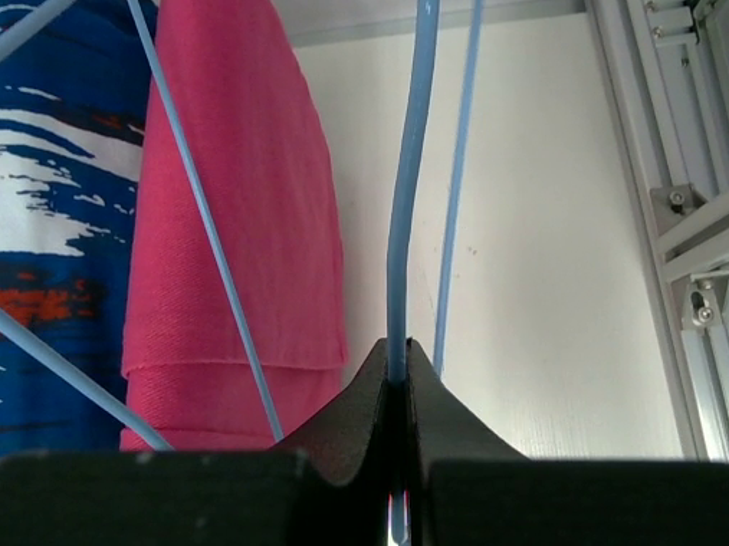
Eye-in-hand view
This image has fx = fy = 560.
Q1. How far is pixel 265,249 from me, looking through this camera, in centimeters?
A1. 29 cm

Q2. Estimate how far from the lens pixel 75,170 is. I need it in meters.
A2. 0.25 m

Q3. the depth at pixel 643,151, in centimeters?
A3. 46 cm

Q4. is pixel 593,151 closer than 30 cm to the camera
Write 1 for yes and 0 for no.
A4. 0

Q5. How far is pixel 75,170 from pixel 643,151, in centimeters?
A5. 42 cm

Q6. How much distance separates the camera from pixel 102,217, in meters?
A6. 0.26 m

